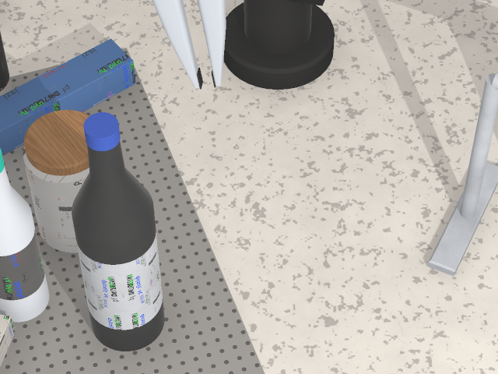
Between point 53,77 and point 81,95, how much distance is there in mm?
39

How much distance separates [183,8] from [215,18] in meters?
0.029

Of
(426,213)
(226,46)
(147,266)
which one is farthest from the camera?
(226,46)

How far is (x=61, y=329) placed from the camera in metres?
1.332

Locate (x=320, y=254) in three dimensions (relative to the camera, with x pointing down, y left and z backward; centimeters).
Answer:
(7.3, -7.8, -139.4)

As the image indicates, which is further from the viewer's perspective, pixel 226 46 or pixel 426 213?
pixel 226 46

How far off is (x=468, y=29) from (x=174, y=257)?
1.642 ft

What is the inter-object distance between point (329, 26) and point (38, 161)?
1.478 ft

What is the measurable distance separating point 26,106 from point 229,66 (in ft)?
0.828

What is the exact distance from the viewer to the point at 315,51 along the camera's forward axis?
60.68 inches

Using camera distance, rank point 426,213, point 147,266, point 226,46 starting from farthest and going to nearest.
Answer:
point 226,46 > point 426,213 > point 147,266

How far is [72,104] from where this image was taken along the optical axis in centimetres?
150.3

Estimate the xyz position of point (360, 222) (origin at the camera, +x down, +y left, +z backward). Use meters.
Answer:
(0.039, -0.123, -1.421)

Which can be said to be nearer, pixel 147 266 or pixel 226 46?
pixel 147 266

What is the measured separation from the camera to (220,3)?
1.076 metres

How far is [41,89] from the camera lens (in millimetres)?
1493

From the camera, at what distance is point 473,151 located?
1329 mm

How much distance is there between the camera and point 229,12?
1.636 metres

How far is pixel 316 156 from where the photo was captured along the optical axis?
58.36 inches

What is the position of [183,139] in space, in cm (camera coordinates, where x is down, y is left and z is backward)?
(-5.5, 7.6, -149.9)

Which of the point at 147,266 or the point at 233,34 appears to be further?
the point at 233,34

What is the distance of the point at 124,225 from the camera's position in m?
1.166

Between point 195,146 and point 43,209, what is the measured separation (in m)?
0.225
